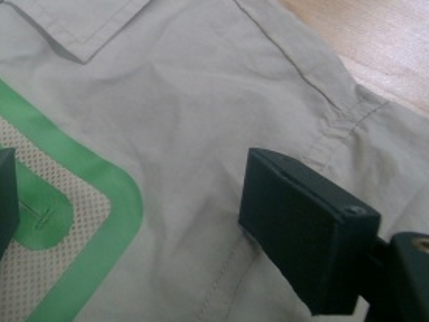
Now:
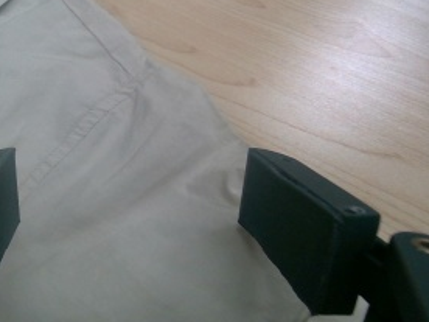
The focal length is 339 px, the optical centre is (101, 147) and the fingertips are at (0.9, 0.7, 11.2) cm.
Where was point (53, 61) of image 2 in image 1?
[231, 83]
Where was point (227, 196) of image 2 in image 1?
out of view
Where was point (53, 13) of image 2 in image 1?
[222, 13]
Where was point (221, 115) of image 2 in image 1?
out of view
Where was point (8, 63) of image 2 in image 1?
[175, 83]
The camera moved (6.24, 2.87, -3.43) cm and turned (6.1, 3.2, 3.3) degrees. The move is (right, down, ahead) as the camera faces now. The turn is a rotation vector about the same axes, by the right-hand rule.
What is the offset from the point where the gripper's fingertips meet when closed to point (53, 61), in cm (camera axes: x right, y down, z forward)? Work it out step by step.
In image 1: (231, 83)
Lens distortion: small
Corrected for the turn = (231, 83) rotated by (-6.1, -3.2, -3.3) degrees = (205, 114)
Parallax in x = 205 - 53 = 152 px
Pixels from centre = 205 - 101 = 104 px
Depth = (focal length * move right - pixels from centre * move ahead) / parallax = (339 * 6.24 - 104 * (-3.43)) / 152 = (2115.36 - (-356.72)) / 152 = 2472.08 / 152 = 16.3 cm
Right of the camera = (x - centre x) * depth / focal length = (53 - 101) * 16.3 / 339 = -2.3 cm
Down from the camera = (y - centre y) * depth / focal length = (61 - 147) * 16.3 / 339 = -4.1 cm
From the fingertips = (right, down, depth) - fingertips = (-2.3, -4.1, 16.3) - (0.9, 0.7, 11.2) = (-3.2, -4.8, 5.1) cm
Between the fingers? no
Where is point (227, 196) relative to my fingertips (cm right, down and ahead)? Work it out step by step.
In image 1: out of view, so can't triangulate
Depth by eye ≈ 12.9 cm
Right of the camera = (x - centre x) * depth / focal length = (227 - 101) * 12.9 / 339 = 4.8 cm
Down from the camera = (y - centre y) * depth / focal length = (196 - 147) * 12.9 / 339 = 1.9 cm
From the fingertips = (right, down, depth) - fingertips = (4.8, 1.9, 12.9) - (0.9, 0.7, 11.2) = (3.9, 1.2, 1.7) cm
Between the fingers? maybe
